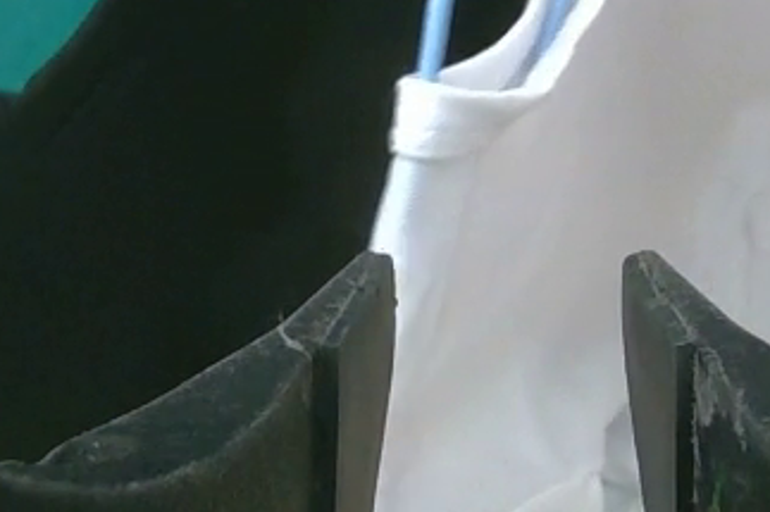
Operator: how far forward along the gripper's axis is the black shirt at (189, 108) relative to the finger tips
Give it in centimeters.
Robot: Roughly 7.4 cm ahead of the tips.
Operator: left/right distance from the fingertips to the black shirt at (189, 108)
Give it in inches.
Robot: Something like 3.1 in to the left.
